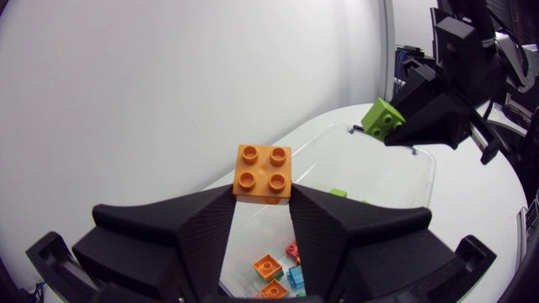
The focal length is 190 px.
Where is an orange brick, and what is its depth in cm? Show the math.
Location: (264, 172)
Edges: (234, 172), (291, 175)
Apparent size = √((291 − 234)² + (175 − 172)²) = 57 px
True size ≈ 3.1 cm
Distance = focal length × true size ÷ apparent size = 190 × 3.1 ÷ 57 = 10.3 cm
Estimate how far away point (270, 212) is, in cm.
24.1
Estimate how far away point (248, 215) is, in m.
0.214
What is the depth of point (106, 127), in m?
0.280
